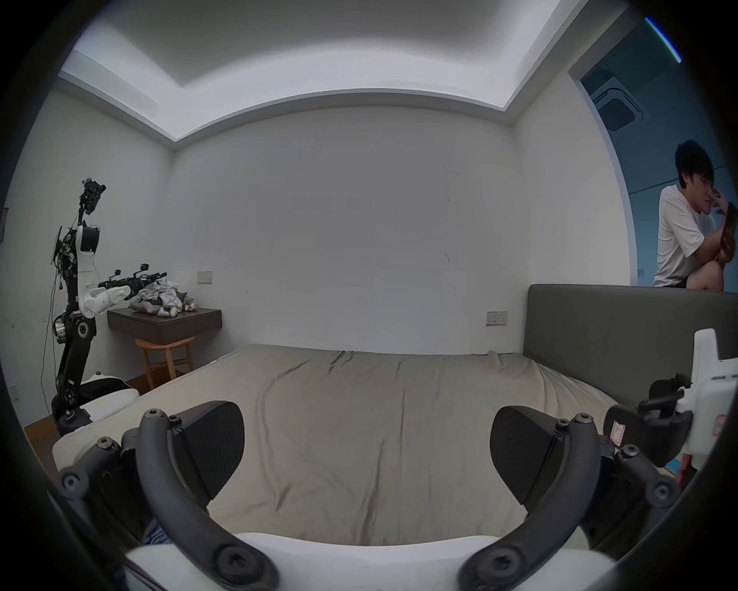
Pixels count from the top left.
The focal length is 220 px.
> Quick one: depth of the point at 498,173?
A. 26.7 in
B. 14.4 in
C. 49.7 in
C. 49.7 in
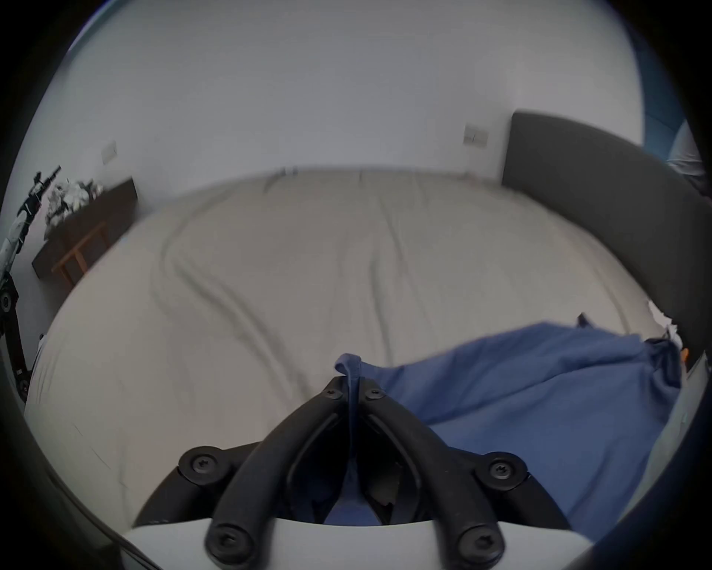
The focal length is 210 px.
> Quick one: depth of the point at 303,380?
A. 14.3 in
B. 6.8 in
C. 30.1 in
B. 6.8 in
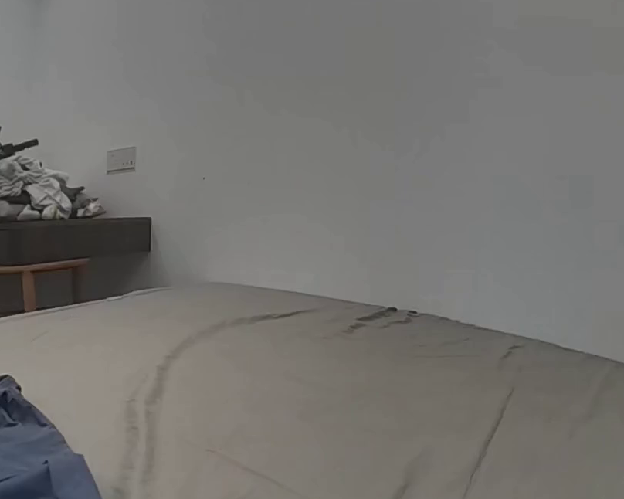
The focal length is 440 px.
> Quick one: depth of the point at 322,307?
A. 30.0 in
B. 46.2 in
B. 46.2 in
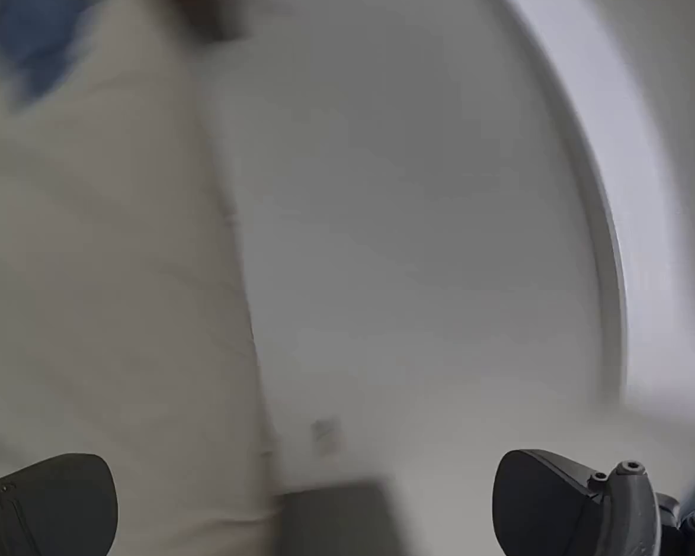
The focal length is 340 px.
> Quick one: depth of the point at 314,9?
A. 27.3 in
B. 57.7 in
B. 57.7 in
